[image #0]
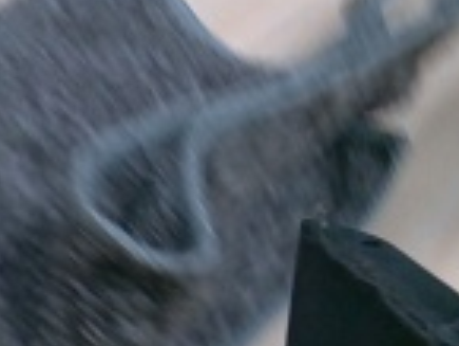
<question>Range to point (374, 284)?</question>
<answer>88 mm</answer>
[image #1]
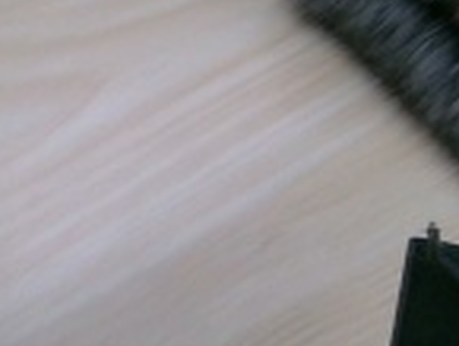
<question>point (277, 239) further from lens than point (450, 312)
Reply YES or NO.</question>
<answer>YES</answer>
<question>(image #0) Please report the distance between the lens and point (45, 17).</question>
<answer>205 mm</answer>
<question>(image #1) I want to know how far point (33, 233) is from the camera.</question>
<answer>147 mm</answer>
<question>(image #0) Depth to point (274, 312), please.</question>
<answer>195 mm</answer>
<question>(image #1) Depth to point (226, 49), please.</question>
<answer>194 mm</answer>
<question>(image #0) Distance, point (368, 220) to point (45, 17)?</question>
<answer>118 mm</answer>
